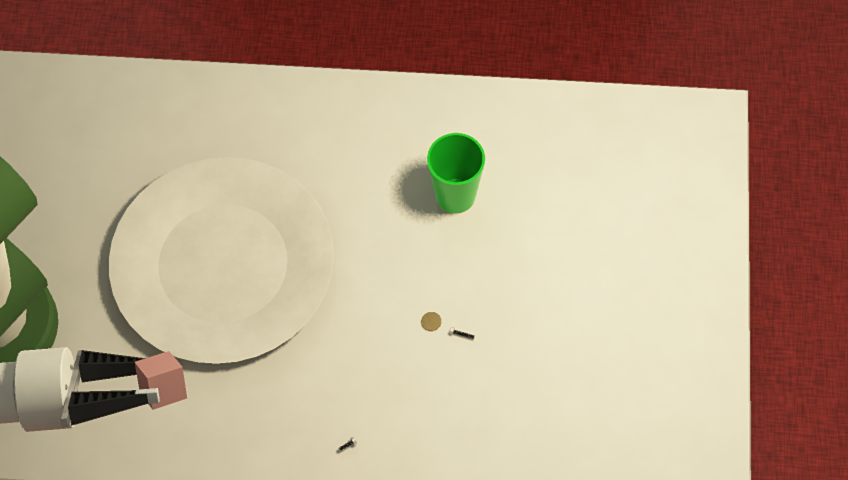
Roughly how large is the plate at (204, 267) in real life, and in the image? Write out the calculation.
Physical span ≈ 25.7 cm
Endpoints: (118, 306), (323, 214)
Span in the image = sqrt((323 - 118)^2 + (306 - 214)^2) = 225 px
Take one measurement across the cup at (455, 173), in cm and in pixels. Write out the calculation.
Physical span ≈ 5.9 cm
Endpoints: (430, 173), (481, 173)
Span in the image = 481 - 430 = 51 px
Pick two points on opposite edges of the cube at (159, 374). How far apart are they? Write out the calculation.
Physical span ≈ 4.5 cm
Endpoints: (154, 356), (168, 403)
Span in the image = sqrt((168 - 154)^2 + (403 - 356)^2) = 49 px
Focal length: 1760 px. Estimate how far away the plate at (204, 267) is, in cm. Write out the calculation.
Distance from the camera = focal length * physical span / span in the image = 1760 * 25.7 / 225 = 201.0 cm
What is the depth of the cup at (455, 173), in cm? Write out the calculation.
Distance from the camera = focal length * physical span / span in the image = 1760 * 5.9 / 51 = 203.6 cm
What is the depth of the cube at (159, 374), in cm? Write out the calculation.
Distance from the camera = focal length * physical span / span in the image = 1760 * 4.5 / 49 = 161.6 cm
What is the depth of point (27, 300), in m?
1.903
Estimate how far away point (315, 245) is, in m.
2.028
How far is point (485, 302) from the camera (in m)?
2.011
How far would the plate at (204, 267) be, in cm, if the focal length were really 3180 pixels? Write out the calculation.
Distance from the camera = focal length * physical span / span in the image = 3180 * 25.7 / 225 = 363.2 cm
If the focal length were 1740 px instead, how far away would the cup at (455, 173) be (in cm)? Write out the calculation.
Distance from the camera = focal length * physical span / span in the image = 1740 * 5.9 / 51 = 201.3 cm
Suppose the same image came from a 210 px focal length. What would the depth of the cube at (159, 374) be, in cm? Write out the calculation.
Distance from the camera = focal length * physical span / span in the image = 210 * 4.5 / 49 = 19.3 cm
